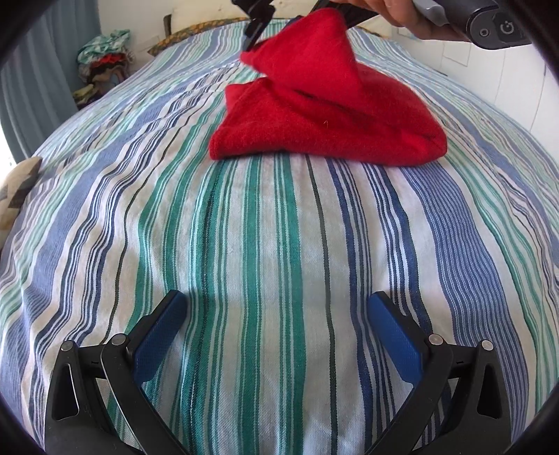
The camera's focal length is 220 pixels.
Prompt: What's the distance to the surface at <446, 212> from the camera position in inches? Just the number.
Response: 4.5

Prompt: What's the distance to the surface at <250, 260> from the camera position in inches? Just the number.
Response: 4.0

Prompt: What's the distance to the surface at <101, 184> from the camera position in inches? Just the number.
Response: 5.8

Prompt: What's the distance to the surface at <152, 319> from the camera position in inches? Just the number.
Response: 2.8

